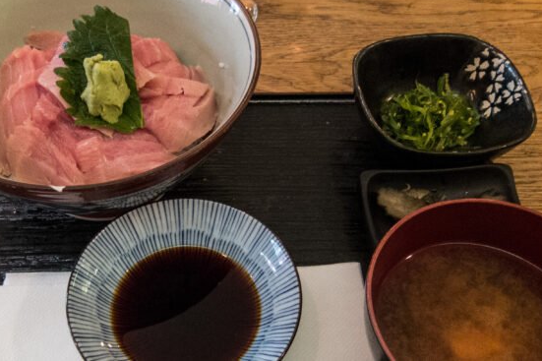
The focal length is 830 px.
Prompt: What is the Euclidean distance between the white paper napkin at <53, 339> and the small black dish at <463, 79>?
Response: 27.0 cm

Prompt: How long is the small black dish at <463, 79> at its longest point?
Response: 10.9 cm

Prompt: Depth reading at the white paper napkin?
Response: 38.0 cm

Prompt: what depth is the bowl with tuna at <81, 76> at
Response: 42.6 cm

